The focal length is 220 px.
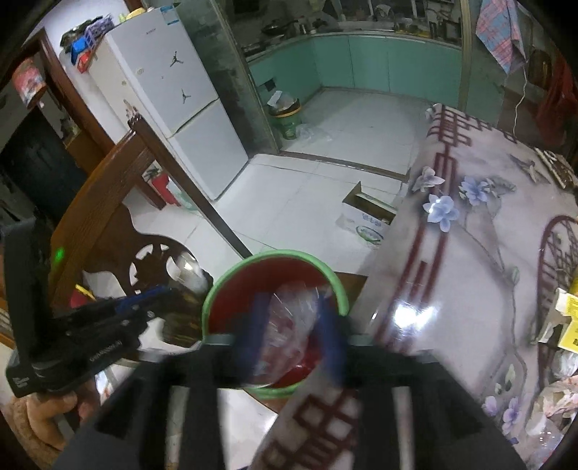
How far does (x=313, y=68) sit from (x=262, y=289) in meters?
2.564

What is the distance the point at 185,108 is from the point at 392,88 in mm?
2086

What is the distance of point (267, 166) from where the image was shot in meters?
1.619

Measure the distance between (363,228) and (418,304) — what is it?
0.871 meters

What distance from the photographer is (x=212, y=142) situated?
4.426 feet

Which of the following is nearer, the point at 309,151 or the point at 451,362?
the point at 451,362

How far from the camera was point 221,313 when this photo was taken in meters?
0.391

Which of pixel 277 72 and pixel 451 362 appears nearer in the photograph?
pixel 451 362

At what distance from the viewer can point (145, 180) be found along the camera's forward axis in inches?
60.20

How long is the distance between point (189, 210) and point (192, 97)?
0.872 m

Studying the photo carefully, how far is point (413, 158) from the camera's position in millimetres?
1299

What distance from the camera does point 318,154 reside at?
1.533 metres

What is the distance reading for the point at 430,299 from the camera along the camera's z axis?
21.0 centimetres

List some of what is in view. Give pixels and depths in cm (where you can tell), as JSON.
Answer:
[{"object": "clear plastic bag", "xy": [289, 318]}, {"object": "white fridge", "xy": [162, 108], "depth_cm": 93.1}]

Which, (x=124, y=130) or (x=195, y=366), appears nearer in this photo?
(x=195, y=366)

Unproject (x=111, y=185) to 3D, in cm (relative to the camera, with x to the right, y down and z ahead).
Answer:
(-31.1, -10.2, 28.4)

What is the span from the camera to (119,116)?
1014 millimetres

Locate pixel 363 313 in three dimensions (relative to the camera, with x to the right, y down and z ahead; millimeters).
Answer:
(84, 79, 232)
